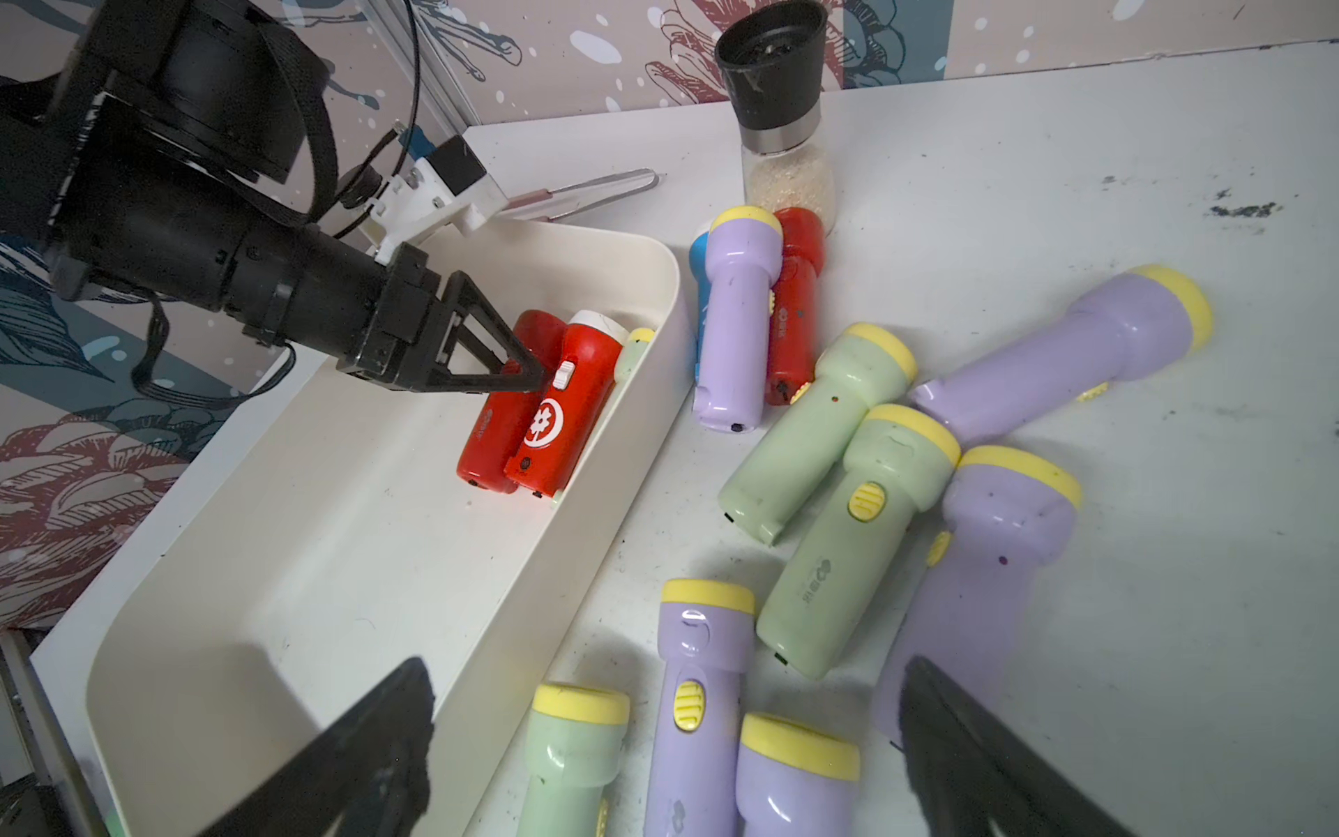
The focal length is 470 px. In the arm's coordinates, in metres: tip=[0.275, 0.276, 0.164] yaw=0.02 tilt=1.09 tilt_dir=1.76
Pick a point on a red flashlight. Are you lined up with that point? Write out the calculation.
Red flashlight: pixel (793, 319)
Going straight down, the gripper lands at: (756, 720)
Gap right in the picture: about 0.041 m
Gap up in the picture: about 0.190 m
Picture right, in the arm's axes = (cos(yaw), sin(yaw)) = (cos(0.02), sin(0.02)) = (1.000, 0.020)
Picture up, in the arm's axes = (-sin(yaw), cos(yaw)) = (-0.020, 1.000)
Move = gap right * picture right + gap up * picture up = 0.041 * (1.000, 0.020) + 0.190 * (-0.020, 1.000) = (0.037, 0.191) m
Goal = tip + move = (0.275, 0.276) + (0.037, 0.191) = (0.312, 0.467) m
Distance to move = sqrt(0.037^2 + 0.191^2) = 0.195 m
Lined up (within 0.02 m)? 0.195 >= 0.02, so no
